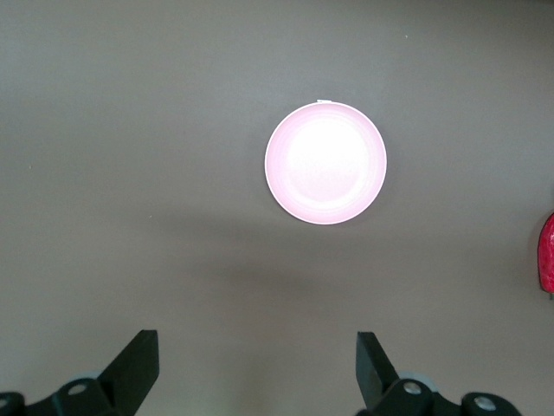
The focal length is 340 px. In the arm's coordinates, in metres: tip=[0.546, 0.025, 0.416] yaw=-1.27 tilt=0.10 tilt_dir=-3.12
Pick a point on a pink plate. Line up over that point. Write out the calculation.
Pink plate: pixel (325, 163)
Spot straight below the gripper: (280, 204)
Gap right in the picture ≈ 0.078 m
Gap up in the picture ≈ 0.065 m
Picture right, in the arm's axes = (cos(yaw), sin(yaw)) = (cos(-1.27), sin(-1.27)) = (0.296, -0.955)
Picture up, in the arm's axes = (-sin(yaw), cos(yaw)) = (0.955, 0.296)
Move = gap right × picture right + gap up × picture up = 0.078 × (0.296, -0.955) + 0.065 × (0.955, 0.296) = (0.085, -0.055) m
New position = tip + move = (0.546, 0.025) + (0.085, -0.055) = (0.631, -0.030) m
Distance to move = √(0.085² + (-0.055)²) = 0.101 m
Already lined up (within 0.02 m)? 0.101 ≥ 0.02, so no
